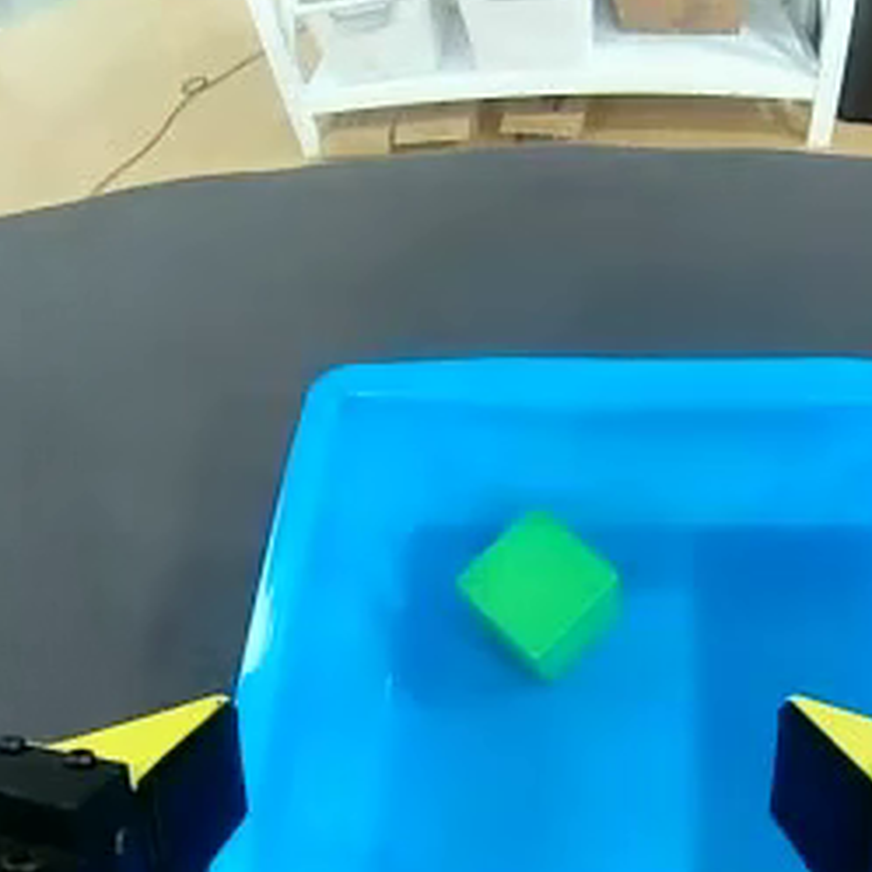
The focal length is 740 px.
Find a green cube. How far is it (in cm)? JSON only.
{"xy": [537, 583], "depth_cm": 18.3}
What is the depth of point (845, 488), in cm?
18.8
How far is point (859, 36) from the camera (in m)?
1.19
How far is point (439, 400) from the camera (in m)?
0.17
